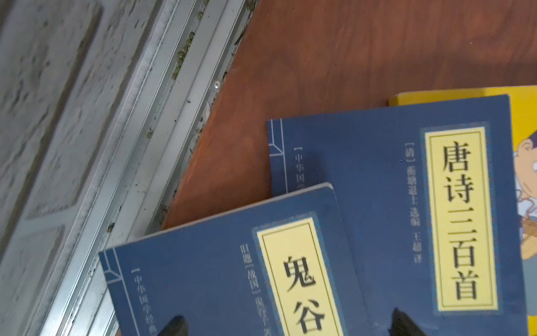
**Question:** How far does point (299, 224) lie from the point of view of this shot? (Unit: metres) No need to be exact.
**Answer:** 0.14 metres.

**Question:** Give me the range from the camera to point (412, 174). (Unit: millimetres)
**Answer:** 139 millimetres.

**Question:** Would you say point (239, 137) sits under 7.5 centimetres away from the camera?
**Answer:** Nope.

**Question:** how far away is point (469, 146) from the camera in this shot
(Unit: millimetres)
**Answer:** 133 millimetres.

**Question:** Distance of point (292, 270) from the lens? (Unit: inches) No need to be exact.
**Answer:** 6 inches.

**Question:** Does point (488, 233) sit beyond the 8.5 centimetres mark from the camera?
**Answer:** Yep.

